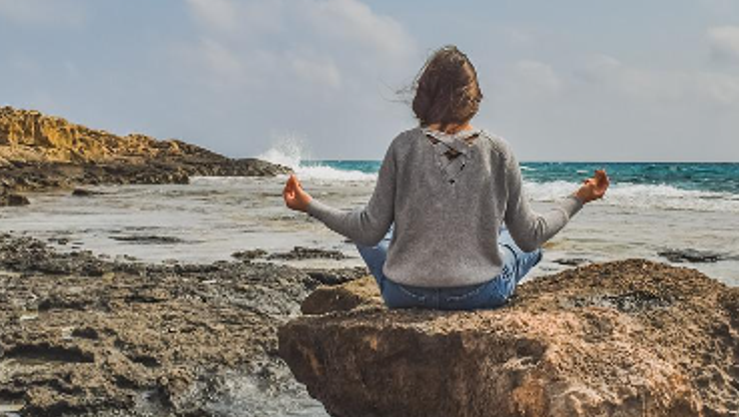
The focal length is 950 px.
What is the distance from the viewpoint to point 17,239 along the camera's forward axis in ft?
40.1

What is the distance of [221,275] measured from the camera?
8.84 m

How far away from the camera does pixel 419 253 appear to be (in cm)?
392

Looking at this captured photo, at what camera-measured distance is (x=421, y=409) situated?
146 inches

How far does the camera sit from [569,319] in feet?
11.6

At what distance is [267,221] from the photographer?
16811 mm

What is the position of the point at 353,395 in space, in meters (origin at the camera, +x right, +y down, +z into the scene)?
(-0.07, 0.79, 4.02)

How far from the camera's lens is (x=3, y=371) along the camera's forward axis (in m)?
5.13

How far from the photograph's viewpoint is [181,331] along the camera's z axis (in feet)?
19.4

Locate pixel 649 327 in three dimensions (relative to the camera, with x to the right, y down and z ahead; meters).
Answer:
(1.08, 0.46, 3.61)

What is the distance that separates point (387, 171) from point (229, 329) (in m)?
2.46

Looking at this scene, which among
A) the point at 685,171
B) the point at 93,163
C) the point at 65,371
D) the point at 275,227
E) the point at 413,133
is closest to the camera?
the point at 413,133

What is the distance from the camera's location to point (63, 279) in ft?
28.4

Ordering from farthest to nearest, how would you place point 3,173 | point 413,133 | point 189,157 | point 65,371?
1. point 189,157
2. point 3,173
3. point 65,371
4. point 413,133

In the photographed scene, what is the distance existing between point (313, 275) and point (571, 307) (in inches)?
206

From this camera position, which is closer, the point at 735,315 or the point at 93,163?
the point at 735,315

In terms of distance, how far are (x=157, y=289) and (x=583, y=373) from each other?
16.6ft

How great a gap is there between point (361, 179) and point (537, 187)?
617 inches

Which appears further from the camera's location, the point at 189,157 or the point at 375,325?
the point at 189,157

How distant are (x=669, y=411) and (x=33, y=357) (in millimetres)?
3663

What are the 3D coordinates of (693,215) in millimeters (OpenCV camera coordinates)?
(7274, 160, 20955)

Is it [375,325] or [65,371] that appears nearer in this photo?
[375,325]

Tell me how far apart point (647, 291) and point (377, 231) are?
47.5 inches
